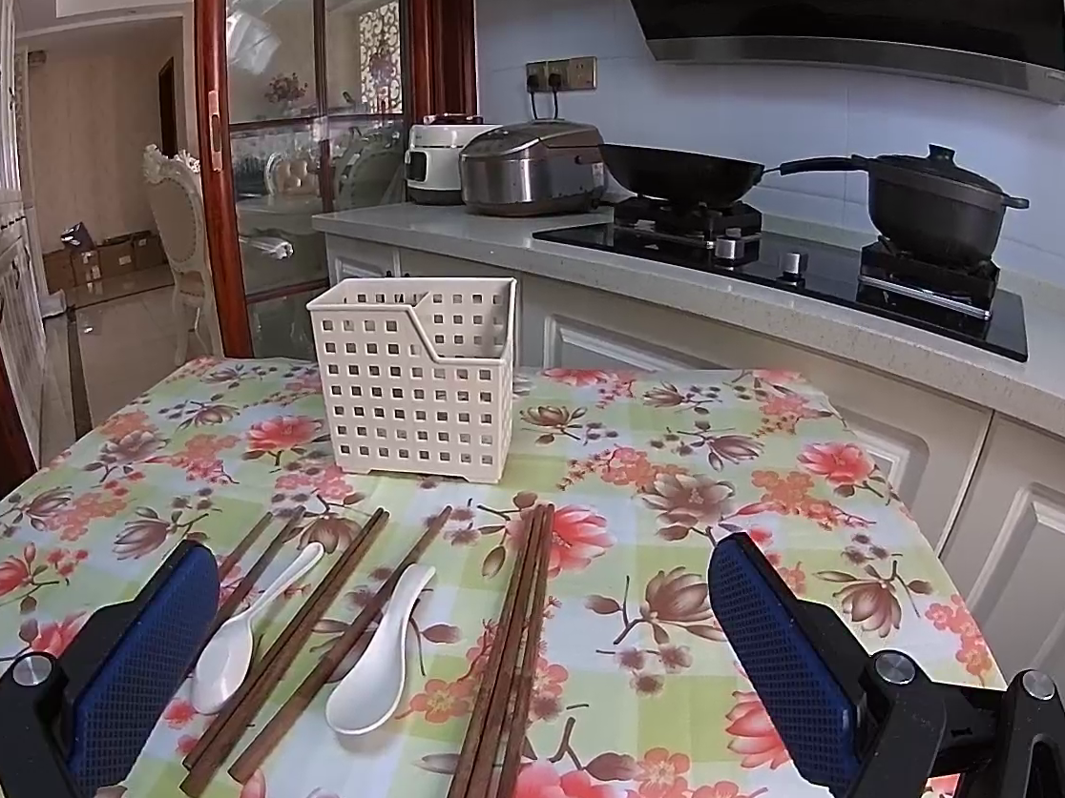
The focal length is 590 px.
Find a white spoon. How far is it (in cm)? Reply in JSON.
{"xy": [367, 695], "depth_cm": 26.9}
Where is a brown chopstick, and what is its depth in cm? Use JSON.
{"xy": [261, 746], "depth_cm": 24.4}
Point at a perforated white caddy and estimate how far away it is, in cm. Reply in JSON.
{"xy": [415, 356], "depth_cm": 43.2}
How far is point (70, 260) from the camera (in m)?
4.623
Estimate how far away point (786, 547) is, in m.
0.367
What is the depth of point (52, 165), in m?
4.361
